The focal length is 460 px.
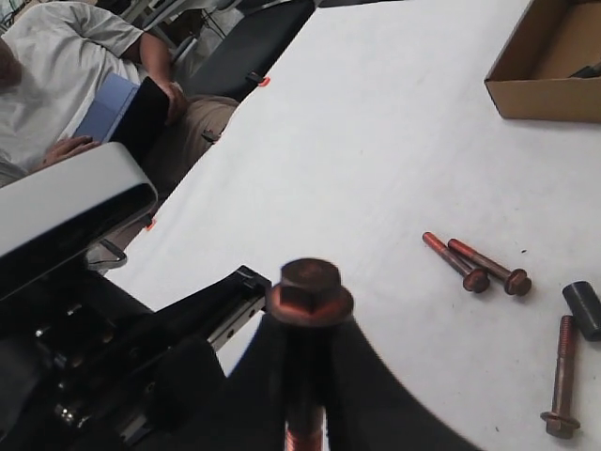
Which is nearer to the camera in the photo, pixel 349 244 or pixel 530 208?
pixel 530 208

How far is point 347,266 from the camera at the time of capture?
1.449ft

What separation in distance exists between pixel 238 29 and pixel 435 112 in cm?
146.2

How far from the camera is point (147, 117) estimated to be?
41.37 inches

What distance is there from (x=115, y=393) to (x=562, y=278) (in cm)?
29.6

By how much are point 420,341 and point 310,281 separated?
0.288m

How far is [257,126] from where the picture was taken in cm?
70.2

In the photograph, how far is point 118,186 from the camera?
6.34 inches

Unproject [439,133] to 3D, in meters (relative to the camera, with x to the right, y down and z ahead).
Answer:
(0.137, -0.073, 0.475)

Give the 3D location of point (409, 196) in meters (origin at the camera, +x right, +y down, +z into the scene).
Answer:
(0.100, -0.008, 0.448)

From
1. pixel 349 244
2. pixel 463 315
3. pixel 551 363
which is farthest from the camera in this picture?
pixel 349 244

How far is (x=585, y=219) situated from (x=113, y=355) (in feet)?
1.075

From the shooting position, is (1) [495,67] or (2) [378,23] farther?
(2) [378,23]

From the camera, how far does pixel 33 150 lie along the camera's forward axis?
3.919ft

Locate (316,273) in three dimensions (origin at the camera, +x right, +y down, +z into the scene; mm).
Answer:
(2, 15, 100)

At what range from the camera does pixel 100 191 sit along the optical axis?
160 mm

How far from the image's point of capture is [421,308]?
37.3 centimetres

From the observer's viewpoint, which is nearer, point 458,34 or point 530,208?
point 530,208

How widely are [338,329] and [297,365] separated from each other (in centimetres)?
1.2

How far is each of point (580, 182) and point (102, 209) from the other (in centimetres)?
34.6

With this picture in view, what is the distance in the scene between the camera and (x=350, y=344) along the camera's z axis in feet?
0.303

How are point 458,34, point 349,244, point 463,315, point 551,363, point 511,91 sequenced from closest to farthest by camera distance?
point 551,363 < point 463,315 < point 511,91 < point 349,244 < point 458,34

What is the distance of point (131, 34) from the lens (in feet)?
4.393
